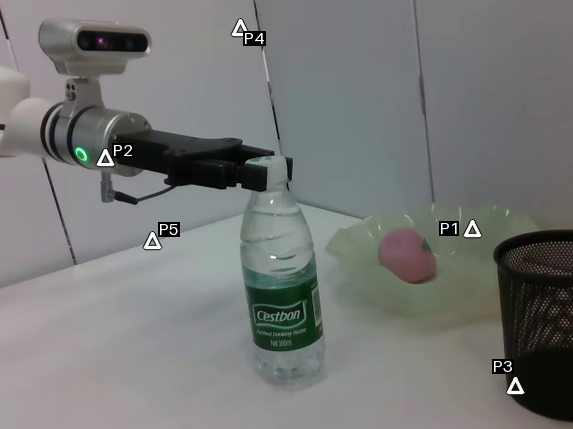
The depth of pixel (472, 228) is 25.1 inches.
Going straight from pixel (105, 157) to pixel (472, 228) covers 16.3 inches.
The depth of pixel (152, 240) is 37.1 inches.
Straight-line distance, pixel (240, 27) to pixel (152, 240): 15.8 inches.
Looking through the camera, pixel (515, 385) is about 14.9 inches away.
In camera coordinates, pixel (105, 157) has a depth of 17.8 inches.
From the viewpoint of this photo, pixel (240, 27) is 37.2 inches away.
